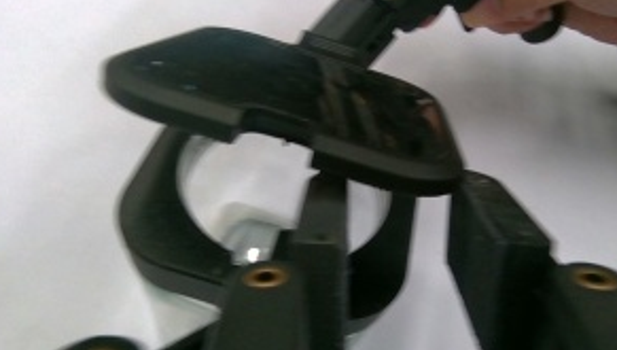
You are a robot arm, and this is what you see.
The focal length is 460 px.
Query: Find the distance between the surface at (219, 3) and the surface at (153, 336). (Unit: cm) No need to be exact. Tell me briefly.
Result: I get 21 cm.
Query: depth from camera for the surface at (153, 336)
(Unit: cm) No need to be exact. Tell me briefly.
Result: Approximately 17 cm.
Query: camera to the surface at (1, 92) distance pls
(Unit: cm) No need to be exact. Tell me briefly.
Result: It's about 24 cm away.
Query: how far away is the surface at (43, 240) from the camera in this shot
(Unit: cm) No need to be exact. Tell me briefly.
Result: Approximately 19 cm.
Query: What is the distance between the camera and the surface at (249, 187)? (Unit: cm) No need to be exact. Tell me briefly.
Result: Roughly 22 cm from the viewpoint.
